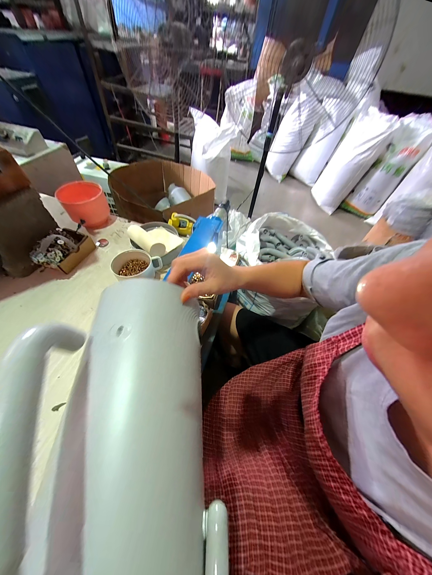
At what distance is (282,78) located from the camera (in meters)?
0.991

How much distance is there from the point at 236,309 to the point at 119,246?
0.495 m

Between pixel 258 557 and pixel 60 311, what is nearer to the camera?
pixel 258 557

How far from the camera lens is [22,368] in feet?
0.442

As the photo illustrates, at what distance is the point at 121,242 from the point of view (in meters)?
0.679

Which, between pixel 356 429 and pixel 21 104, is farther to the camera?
pixel 21 104

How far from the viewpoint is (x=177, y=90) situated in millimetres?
1309

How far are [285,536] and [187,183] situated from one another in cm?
165.7

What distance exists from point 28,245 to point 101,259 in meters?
0.192

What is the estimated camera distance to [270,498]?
0.322 m

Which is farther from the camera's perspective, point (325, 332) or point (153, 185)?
point (153, 185)

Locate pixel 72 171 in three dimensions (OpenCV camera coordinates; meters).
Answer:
(-0.790, -0.642, 1.025)

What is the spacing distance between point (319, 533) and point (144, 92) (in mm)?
2522

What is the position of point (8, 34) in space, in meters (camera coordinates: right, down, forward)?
(-1.423, -1.736, 1.273)

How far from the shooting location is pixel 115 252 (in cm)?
65.0

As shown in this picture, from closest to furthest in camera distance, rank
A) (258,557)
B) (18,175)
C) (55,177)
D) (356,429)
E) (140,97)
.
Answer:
(356,429) < (258,557) < (18,175) < (55,177) < (140,97)

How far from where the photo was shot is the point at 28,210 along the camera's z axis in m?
0.522

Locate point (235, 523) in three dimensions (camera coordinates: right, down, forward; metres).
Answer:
(0.031, 0.365, 0.287)

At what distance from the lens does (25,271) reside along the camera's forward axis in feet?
1.869

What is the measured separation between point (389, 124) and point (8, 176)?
2893 millimetres

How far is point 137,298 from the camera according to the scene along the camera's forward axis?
253 mm

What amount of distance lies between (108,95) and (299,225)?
232.1cm

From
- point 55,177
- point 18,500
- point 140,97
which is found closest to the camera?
point 18,500
